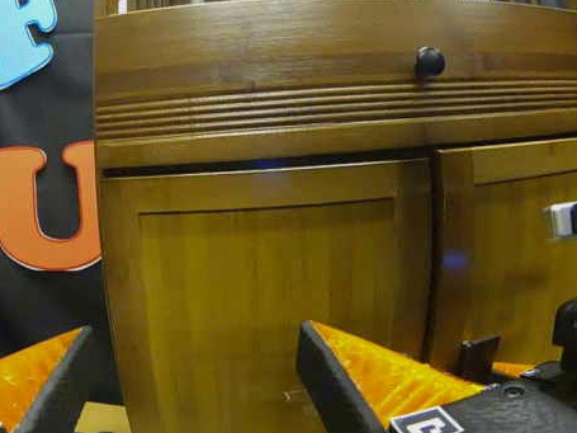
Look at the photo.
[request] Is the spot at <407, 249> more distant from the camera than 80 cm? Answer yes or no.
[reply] No
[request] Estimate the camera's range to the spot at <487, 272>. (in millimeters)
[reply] 335 mm
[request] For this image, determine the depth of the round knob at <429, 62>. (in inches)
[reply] 11.2 in
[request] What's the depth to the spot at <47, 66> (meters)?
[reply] 0.674 m
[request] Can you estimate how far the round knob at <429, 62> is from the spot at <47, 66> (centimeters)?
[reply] 75.3 cm
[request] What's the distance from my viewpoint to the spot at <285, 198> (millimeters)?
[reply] 300 mm
